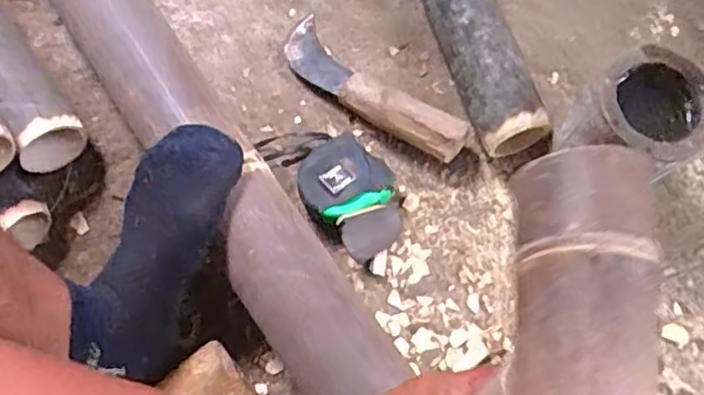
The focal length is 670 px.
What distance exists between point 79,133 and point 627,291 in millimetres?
516

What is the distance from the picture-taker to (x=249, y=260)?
1.688 feet

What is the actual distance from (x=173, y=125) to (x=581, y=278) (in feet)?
1.234

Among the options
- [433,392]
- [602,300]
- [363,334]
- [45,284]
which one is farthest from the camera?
[363,334]

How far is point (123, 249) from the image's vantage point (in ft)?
1.765

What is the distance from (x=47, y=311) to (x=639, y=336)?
1.191 feet

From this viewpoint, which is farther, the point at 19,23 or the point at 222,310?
the point at 19,23

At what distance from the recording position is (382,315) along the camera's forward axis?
609 millimetres

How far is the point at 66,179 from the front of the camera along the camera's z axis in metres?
0.660

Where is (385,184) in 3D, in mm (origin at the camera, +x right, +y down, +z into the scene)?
(31, -11, 613)

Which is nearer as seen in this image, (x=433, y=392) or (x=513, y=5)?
(x=433, y=392)

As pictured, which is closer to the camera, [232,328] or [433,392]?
[433,392]

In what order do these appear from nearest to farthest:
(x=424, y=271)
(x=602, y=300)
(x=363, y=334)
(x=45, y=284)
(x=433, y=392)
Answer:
(x=602, y=300) → (x=433, y=392) → (x=45, y=284) → (x=363, y=334) → (x=424, y=271)

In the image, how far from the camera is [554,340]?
300 millimetres

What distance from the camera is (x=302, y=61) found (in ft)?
2.276

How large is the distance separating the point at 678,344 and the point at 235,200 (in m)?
0.412

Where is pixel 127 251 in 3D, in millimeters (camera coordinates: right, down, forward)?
(-180, 43, 540)

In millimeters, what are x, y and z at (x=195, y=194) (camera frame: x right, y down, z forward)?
(-126, -2, 538)

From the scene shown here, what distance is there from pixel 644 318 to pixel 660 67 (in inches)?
11.87

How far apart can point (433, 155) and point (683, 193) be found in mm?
241

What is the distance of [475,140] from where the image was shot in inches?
26.16

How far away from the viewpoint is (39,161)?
629 millimetres

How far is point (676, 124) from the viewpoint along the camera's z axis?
1.714ft
